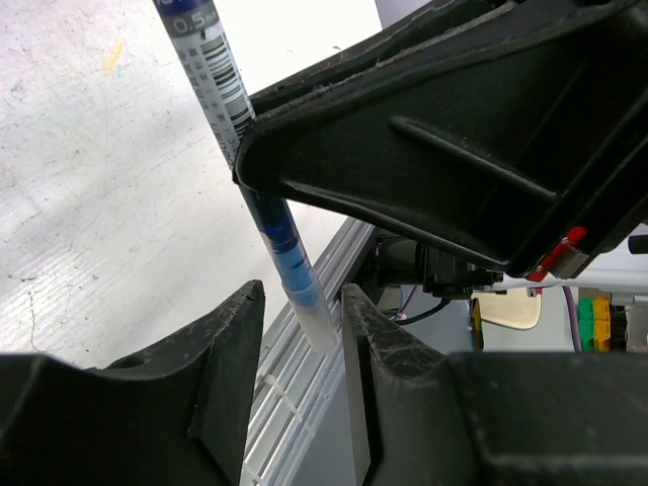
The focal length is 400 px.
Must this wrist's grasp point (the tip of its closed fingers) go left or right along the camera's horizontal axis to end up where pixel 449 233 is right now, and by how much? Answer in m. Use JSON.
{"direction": "right", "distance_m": 0.042}

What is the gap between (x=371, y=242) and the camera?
50.5 centimetres

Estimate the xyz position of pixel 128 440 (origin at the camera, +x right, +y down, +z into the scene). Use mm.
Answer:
(-26, 26, 53)

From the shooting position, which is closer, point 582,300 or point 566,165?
point 566,165

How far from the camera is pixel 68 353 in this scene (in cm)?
21.7

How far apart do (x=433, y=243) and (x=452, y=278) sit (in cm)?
34.4

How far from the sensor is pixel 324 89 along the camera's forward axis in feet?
0.287

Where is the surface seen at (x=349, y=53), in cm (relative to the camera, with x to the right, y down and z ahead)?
(0.8, -4.7, 9.5)

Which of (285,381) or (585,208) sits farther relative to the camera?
(285,381)

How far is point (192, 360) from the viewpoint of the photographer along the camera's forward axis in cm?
7.6

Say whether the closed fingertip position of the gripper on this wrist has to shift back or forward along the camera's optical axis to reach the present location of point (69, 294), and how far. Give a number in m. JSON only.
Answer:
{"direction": "forward", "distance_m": 0.069}

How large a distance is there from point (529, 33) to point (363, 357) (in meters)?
0.075

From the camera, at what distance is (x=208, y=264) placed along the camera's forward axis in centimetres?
29.9

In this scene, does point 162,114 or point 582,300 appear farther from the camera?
point 582,300

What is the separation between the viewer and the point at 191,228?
28.7 cm

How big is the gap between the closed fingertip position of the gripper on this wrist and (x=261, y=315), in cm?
1.8

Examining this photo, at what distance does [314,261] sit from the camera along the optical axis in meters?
0.414

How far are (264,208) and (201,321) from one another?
1.34 inches

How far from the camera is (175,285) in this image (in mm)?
275

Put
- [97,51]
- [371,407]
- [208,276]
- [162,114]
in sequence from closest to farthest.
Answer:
[371,407]
[97,51]
[162,114]
[208,276]

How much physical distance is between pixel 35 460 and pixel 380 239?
488 millimetres

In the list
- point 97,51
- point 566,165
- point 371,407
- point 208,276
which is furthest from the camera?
point 208,276

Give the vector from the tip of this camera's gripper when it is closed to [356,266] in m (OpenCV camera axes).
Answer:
(0.054, 0.007, 0.328)

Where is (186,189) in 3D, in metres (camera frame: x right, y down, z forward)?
(-0.093, -0.041, 0.284)

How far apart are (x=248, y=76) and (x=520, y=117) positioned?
0.288m

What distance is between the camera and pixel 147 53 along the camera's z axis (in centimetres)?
26.0

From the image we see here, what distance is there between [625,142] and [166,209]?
0.818ft
